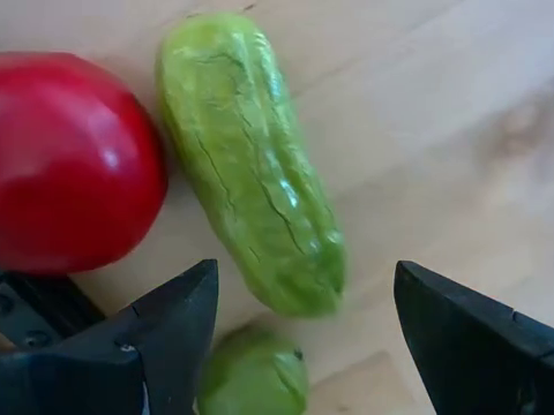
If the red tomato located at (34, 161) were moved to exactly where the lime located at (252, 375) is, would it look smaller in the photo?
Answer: Yes.
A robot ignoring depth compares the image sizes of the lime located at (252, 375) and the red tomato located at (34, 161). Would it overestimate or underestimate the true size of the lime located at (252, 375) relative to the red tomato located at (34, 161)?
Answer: Underestimate.
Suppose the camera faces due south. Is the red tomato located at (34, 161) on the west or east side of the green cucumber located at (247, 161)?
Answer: East.
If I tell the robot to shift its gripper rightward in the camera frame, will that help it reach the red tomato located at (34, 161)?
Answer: No.
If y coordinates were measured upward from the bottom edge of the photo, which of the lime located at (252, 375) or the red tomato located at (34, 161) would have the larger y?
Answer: The red tomato.
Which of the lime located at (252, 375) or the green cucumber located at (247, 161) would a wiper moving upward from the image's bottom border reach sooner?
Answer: The lime.
